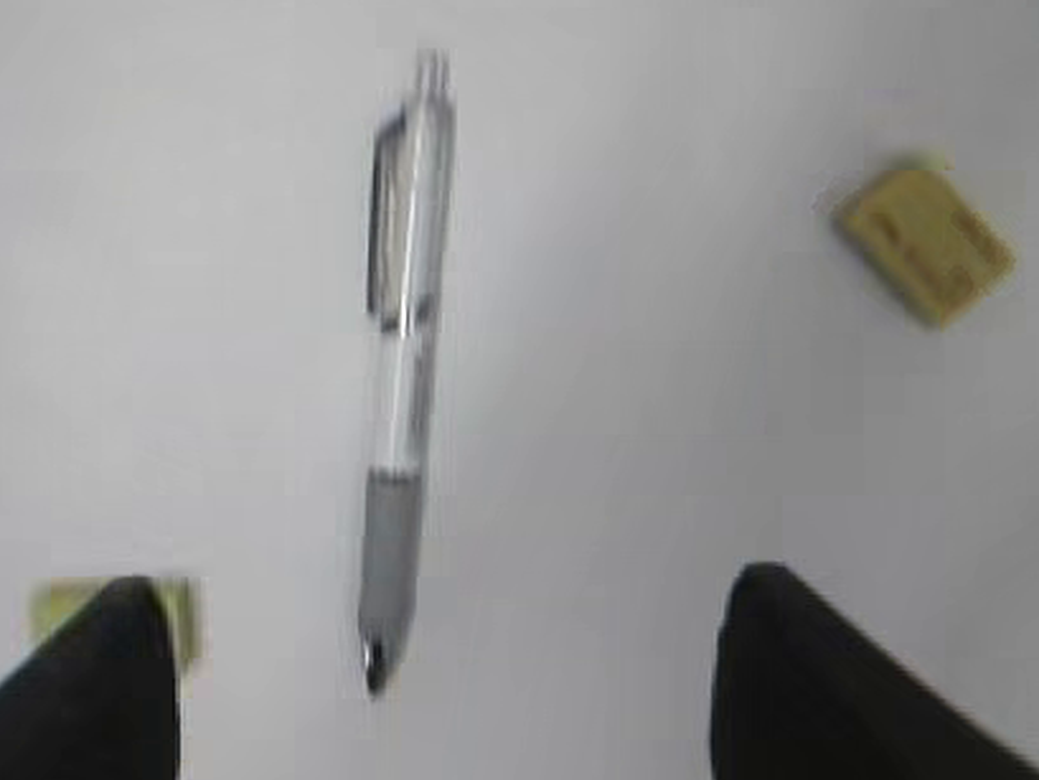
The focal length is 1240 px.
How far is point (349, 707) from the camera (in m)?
0.289
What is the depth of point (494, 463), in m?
0.277
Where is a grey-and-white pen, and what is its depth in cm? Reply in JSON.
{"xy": [415, 143], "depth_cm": 25.5}
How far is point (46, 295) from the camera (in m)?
0.268
